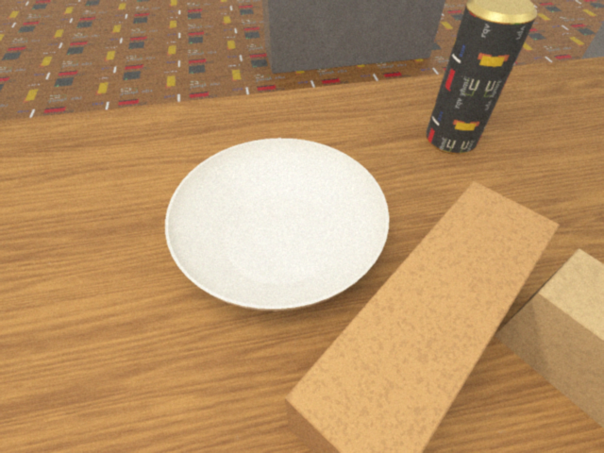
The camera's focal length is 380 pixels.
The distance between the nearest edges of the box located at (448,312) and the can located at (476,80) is 0.109 m.
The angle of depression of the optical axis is 51 deg.
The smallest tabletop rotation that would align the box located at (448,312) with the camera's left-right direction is 48 deg.
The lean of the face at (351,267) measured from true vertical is 49 deg.
